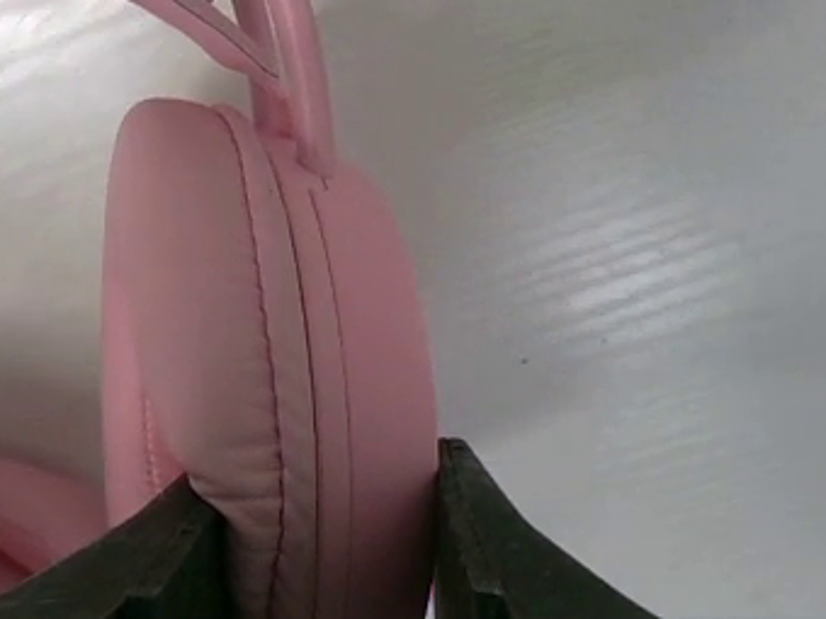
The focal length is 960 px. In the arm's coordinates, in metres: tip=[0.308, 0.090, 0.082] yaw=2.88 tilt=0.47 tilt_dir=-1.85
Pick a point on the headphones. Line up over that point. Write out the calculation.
Headphones: pixel (268, 367)
Going straight down, the gripper lands at: (340, 459)
Error right in the image ≈ -0.007 m
Error up in the image ≈ 0.027 m
Image right, in the arm's axes = (cos(yaw), sin(yaw)) = (cos(2.88), sin(2.88)) = (-0.966, 0.259)
Image up, in the arm's axes = (-sin(yaw), cos(yaw)) = (-0.259, -0.966)
Move = error right * image right + error up * image up = -0.007 * (-0.966, 0.259) + 0.027 * (-0.259, -0.966) = (0.000, -0.028) m
Goal = tip + move = (0.308, 0.090) + (0.000, -0.028) = (0.308, 0.062) m
Distance to move = sqrt(0.000^2 + (-0.028)^2) = 0.028 m
Lined up before moving (within 0.02 m)? 0.028 >= 0.02, so no
